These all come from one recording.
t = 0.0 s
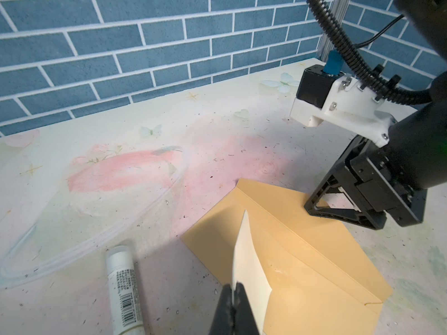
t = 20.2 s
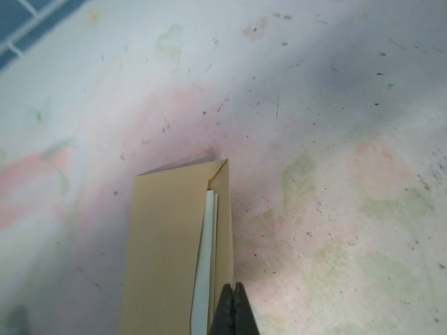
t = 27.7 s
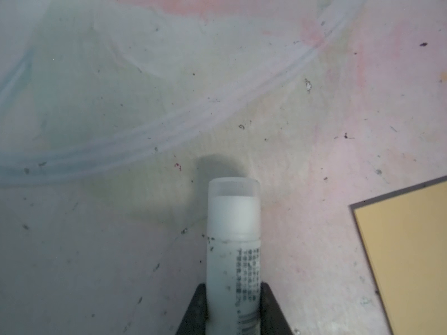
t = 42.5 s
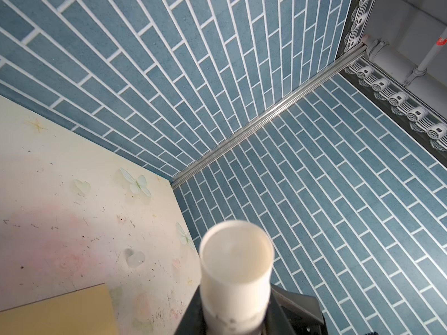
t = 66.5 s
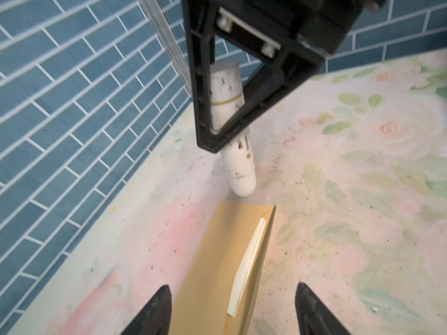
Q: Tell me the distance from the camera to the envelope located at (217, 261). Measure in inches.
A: Roughly 11.0 in.
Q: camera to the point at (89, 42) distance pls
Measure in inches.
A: About 20.3 in.
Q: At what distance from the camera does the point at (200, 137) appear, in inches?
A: Maybe 5.0 in.
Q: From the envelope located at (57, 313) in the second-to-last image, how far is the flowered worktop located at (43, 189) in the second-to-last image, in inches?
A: About 7.5 in.
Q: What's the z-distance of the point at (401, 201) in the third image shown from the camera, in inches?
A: Depth: 3.9 in.
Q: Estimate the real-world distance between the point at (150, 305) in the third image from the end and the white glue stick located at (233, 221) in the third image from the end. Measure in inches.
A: My estimate is 2.5 in.
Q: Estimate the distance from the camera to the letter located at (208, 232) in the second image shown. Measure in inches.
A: Roughly 6.5 in.
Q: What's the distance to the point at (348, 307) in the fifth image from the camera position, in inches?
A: Somewhere near 7.1 in.
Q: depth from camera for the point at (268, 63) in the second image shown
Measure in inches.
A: The point at (268, 63) in the second image shown sits about 8.0 in away.
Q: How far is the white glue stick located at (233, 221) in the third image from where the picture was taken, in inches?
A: Estimated at 3.0 in.
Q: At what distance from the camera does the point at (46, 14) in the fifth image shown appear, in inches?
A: 17.9 in.
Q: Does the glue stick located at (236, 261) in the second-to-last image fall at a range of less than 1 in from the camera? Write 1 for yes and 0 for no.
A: 0
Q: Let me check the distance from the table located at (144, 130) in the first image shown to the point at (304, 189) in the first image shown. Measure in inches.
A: Looks like 12.6 in.
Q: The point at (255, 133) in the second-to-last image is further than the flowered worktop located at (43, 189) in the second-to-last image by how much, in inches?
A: About 19.2 in further away.
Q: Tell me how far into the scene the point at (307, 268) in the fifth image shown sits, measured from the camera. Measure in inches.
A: Close to 8.7 in.
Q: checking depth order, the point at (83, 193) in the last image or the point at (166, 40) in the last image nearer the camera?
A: The point at (83, 193) in the last image is closest.
